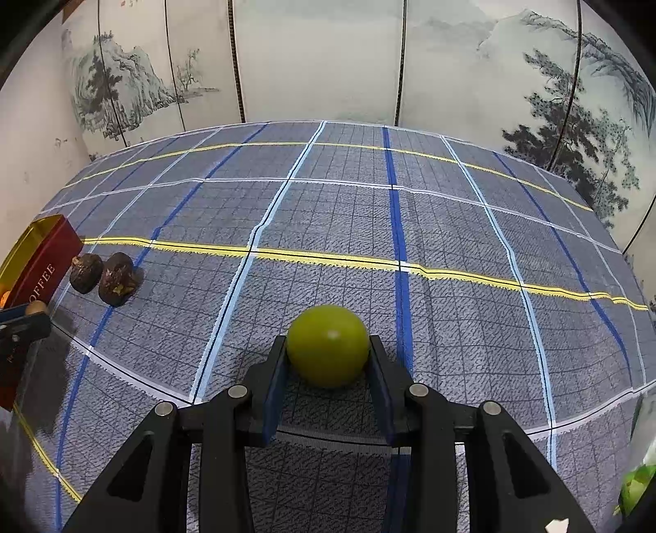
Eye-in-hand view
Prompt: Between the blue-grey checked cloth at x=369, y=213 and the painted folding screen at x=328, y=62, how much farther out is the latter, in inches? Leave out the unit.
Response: 12.3

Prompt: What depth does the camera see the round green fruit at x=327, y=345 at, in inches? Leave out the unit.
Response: 3.7

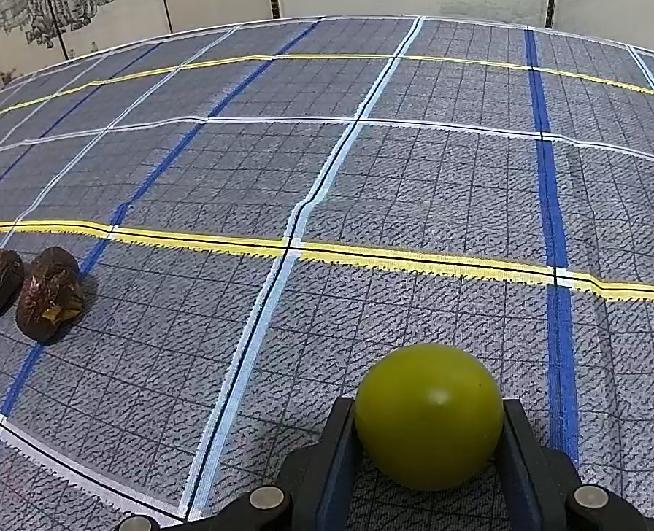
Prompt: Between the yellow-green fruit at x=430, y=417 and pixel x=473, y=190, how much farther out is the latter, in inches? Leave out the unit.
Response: 3.9

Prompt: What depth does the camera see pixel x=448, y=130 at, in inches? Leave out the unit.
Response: 9.0

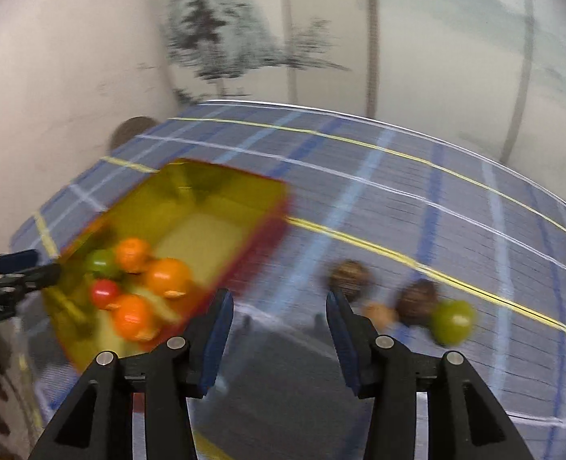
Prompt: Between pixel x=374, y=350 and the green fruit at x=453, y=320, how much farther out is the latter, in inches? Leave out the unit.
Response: 2.7

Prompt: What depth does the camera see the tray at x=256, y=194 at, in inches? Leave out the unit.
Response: 10.3

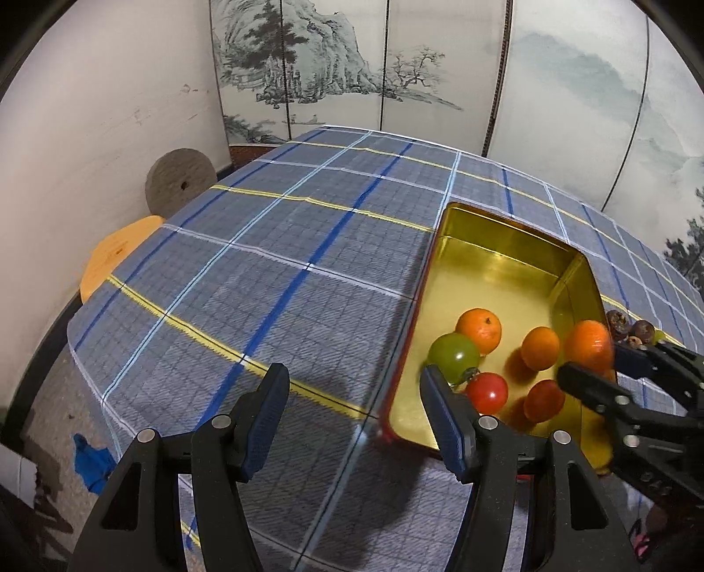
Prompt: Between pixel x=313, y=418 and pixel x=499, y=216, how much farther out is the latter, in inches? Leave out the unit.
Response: 3.0

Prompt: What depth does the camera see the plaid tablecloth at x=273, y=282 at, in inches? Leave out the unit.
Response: 9.6

